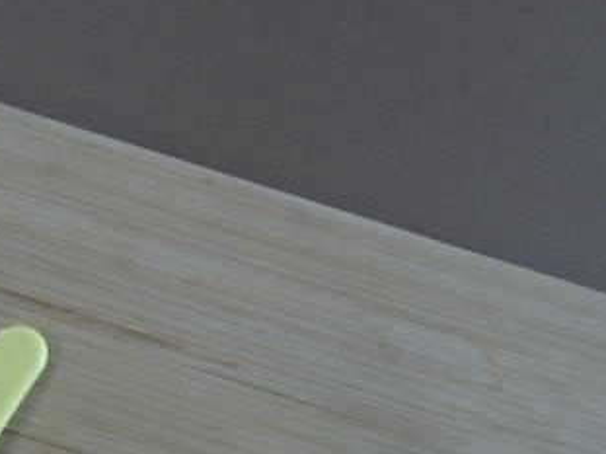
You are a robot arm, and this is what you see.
I'm trying to figure out if the spot at pixel 45,334 or the spot at pixel 332,184 is closer to the camera. Which?
1) the spot at pixel 332,184
2) the spot at pixel 45,334
2
At what distance from the camera does the spot at pixel 170,425 appear?
1) 73 cm
2) 8 cm
3) 35 cm
4) 17 cm
4
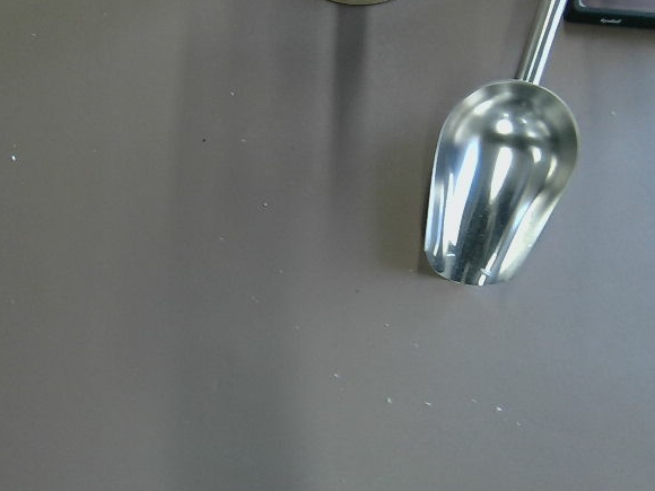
At what distance from the camera does the spot at pixel 640,264 appear?
1) 20 cm
2) 40 cm
3) 5 cm
4) 10 cm
2
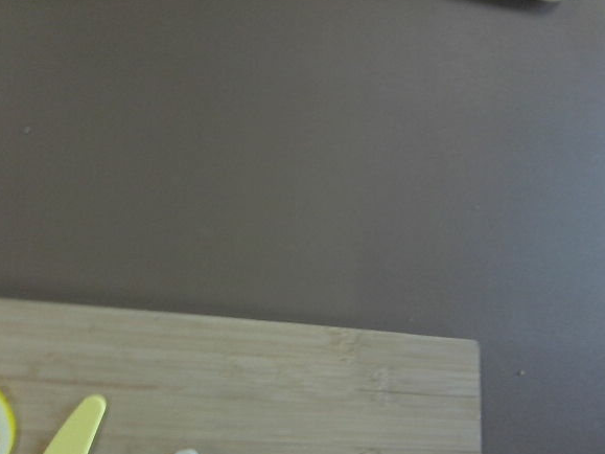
At what distance from the camera does the spot at pixel 456,197 appear?
1) 33 cm
2) 47 cm
1
